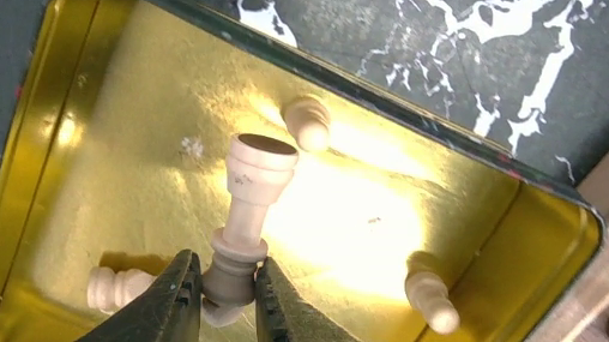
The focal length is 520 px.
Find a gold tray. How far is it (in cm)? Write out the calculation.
Position in the image: (148, 84)
Endpoints: (5, 153), (546, 309)
Size in the image = √((546 - 5)² + (309 - 153)²) = 563 px
True size ≈ 19.1 cm
Distance from the camera = focal length × true size / size in the image = 520 × 19.1 / 563 = 17.6 cm
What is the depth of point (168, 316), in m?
0.094
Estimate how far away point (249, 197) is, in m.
0.131
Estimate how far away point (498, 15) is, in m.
0.178
